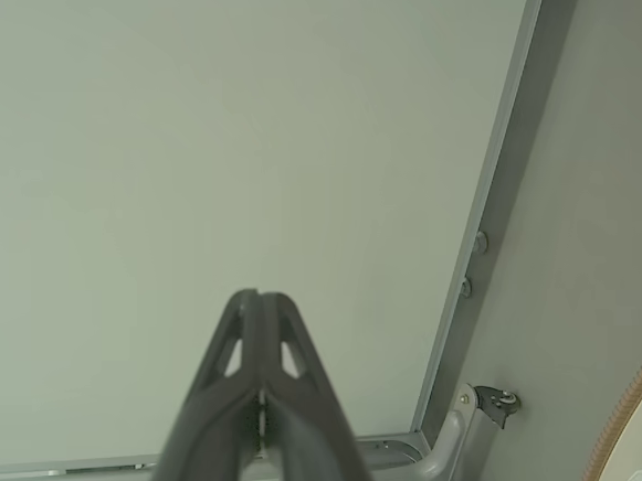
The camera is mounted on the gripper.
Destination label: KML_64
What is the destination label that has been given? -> The destination label is KML_64.
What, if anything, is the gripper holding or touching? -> The gripper does not appear to be holding anything, and no contact with an object is clearly visible.
what is distance between the surface at [46, 480] and the spot located at [641, 395]
Give it in millimetres. -> ~827 mm.
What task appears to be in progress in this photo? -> No specific task can be determined from this view, which shows the gripper in front of a large, plain, pale panel.
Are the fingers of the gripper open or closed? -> The gripper's fingers are closed.
Judging from the image, how far is the surface at [633, 420] from the surface at [46, 267]? Give it in millimetres. -> ~690 mm.
